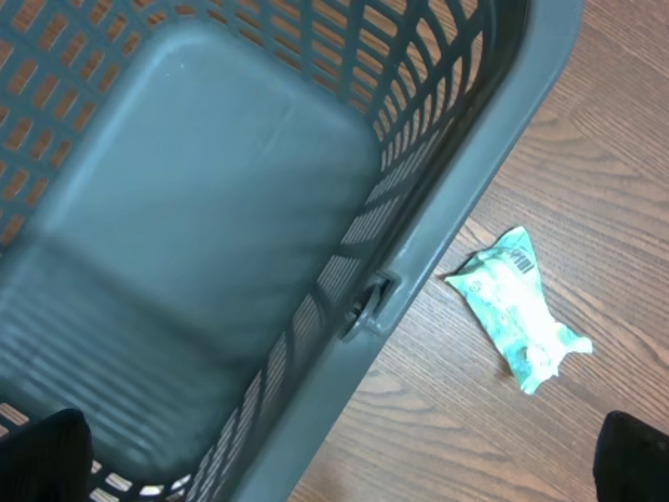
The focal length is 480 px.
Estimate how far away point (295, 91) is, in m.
0.42
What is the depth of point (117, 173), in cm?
41.7
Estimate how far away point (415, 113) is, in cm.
31.0
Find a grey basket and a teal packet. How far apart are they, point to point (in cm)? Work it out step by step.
Grey basket: pixel (218, 157), depth: about 41.8 cm
Teal packet: pixel (498, 280), depth: about 43.8 cm
Offset in the image plane: about 27.2 cm
Depth offset = 43.8 - 41.8 = 2.0 cm
Total distance = sqrt(offset in the image plane^2 + depth offset^2) = sqrt(27.2^2 + 2.0^2) = 27.3 cm
